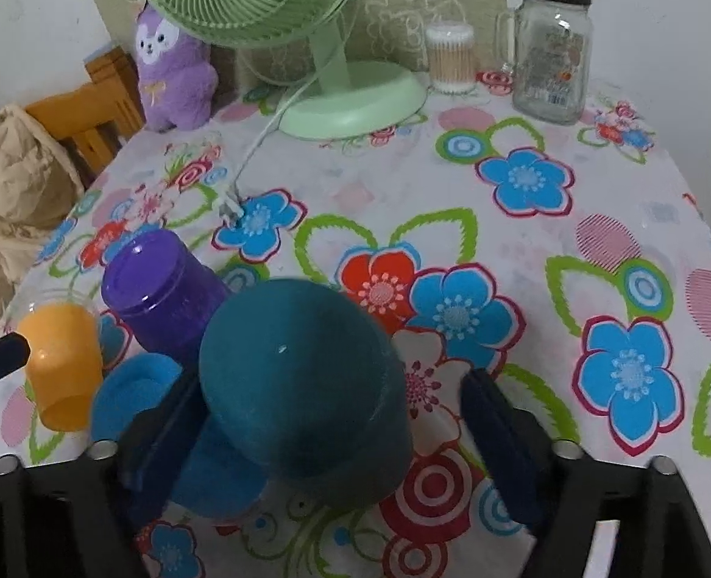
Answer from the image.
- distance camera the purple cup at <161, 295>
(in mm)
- I'd say 161 mm.
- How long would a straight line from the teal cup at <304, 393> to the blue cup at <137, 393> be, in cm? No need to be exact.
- I get 9 cm.
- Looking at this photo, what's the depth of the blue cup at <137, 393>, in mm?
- That's 127 mm.
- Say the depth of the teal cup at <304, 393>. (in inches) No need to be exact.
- Around 3 in.
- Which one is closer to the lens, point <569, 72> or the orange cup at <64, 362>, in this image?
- Should be the orange cup at <64, 362>.
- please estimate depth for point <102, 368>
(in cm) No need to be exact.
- It's 23 cm away.
